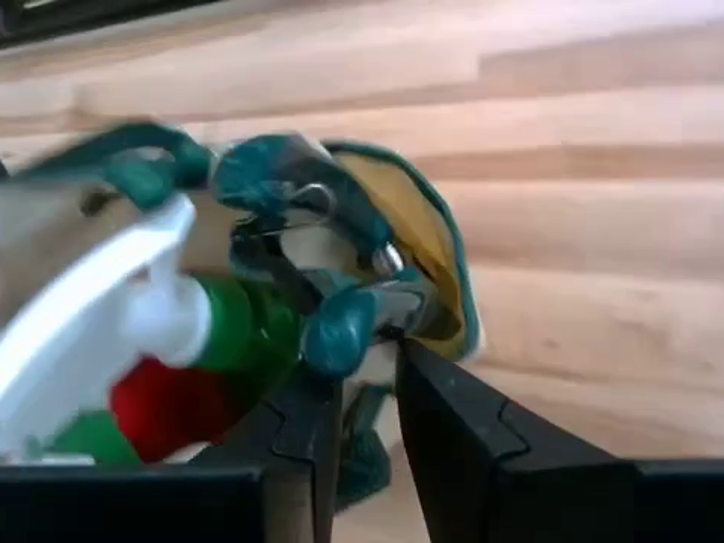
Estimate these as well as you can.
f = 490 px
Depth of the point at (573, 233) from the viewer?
Approx. 22.9 centimeters
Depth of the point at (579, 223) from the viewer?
Approx. 22.9 centimeters
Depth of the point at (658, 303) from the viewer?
Approx. 21.1 centimeters
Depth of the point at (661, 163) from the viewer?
Approx. 22.2 centimeters
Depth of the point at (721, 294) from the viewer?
Approx. 20.4 centimeters
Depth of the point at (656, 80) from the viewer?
Approx. 23.0 centimeters
